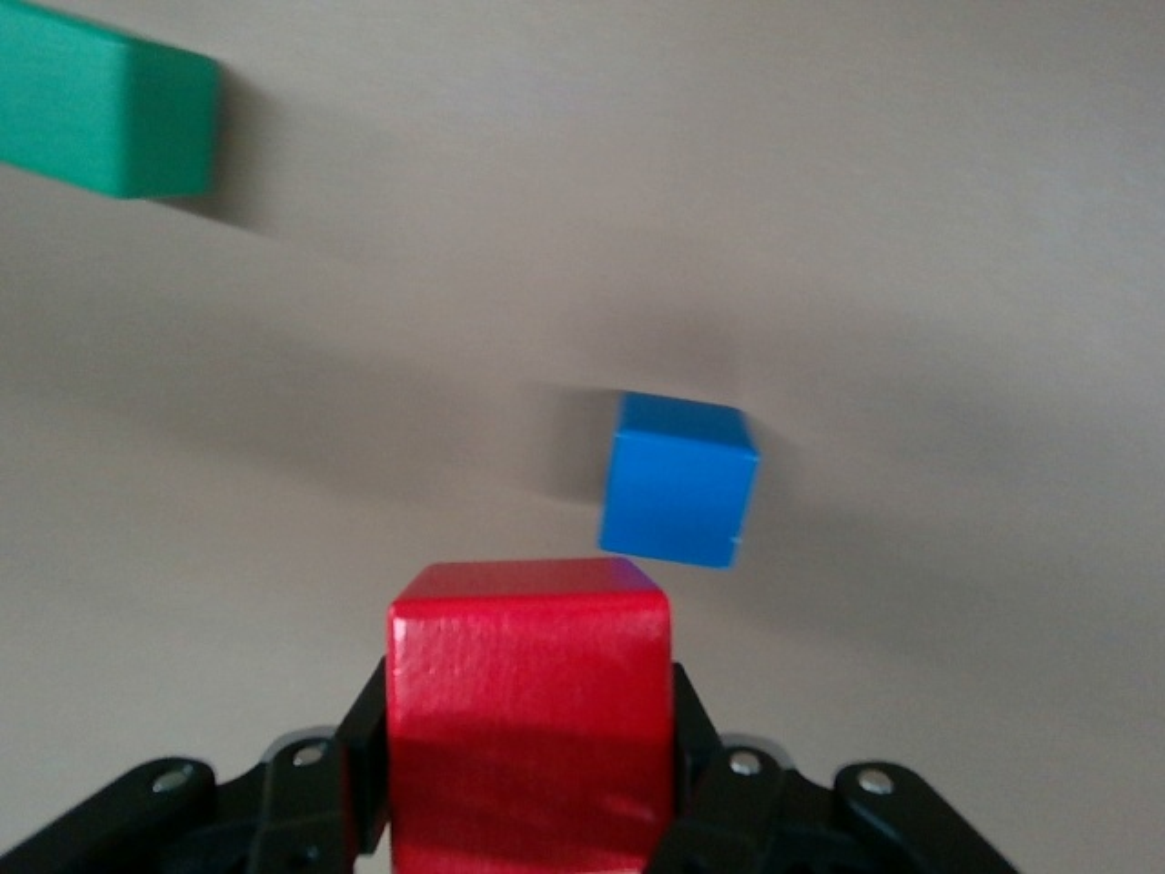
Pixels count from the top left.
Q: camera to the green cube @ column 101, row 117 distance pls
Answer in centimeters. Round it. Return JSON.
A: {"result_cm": 21}
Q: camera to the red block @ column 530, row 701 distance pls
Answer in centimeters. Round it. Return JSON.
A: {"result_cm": 13}
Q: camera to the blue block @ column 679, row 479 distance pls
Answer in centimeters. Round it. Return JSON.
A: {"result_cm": 25}
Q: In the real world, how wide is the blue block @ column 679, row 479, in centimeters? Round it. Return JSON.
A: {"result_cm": 5}
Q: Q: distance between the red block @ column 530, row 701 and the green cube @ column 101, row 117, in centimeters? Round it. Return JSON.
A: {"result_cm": 22}
